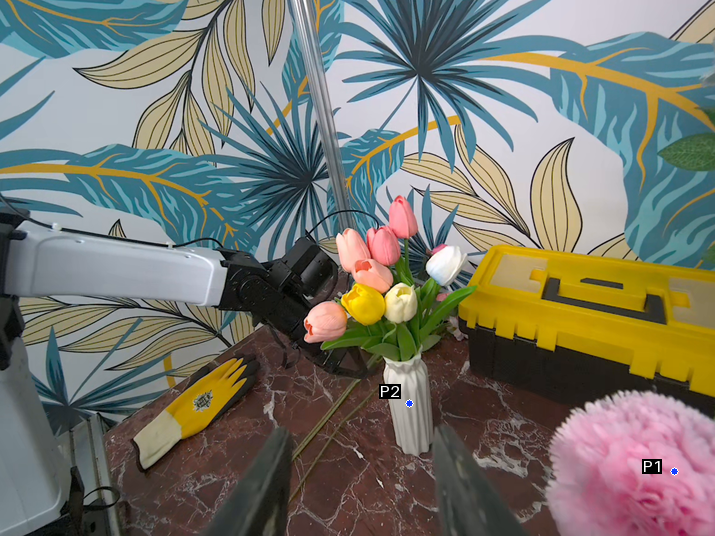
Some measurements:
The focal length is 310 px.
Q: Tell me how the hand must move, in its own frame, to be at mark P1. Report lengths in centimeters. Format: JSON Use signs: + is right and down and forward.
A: {"right_cm": 11.1, "down_cm": 2.3, "forward_cm": 0.7}
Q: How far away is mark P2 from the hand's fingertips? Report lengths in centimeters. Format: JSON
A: {"value_cm": 35.1}
